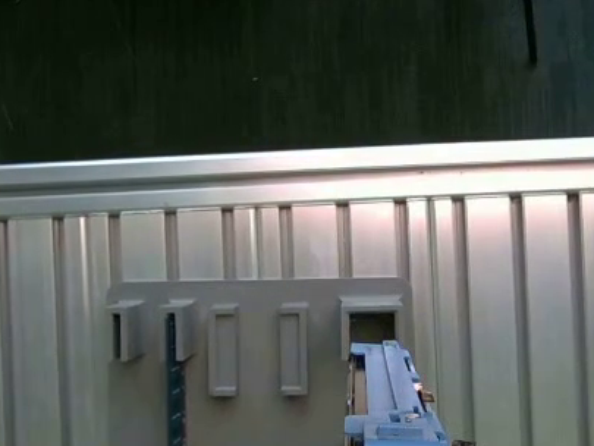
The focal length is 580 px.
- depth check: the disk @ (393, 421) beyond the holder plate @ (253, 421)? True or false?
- False
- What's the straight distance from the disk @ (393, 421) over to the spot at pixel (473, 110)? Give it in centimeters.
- The distance is about 113.9cm.
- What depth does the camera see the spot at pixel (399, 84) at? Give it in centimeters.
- 121.2cm, roughly.
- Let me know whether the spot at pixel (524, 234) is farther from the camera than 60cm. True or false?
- False
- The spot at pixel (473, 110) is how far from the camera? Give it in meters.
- That's 1.193m.
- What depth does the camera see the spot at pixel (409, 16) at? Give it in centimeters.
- Roughly 121.9cm from the viewpoint.
